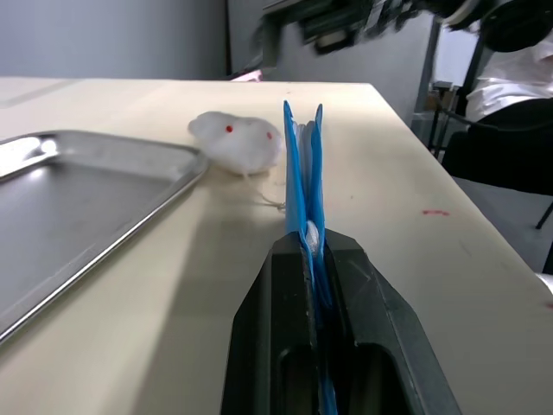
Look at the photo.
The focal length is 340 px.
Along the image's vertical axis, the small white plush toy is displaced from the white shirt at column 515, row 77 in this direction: down.
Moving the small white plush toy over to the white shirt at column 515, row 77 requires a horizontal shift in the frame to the right.
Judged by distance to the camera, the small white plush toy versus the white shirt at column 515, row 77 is closer.
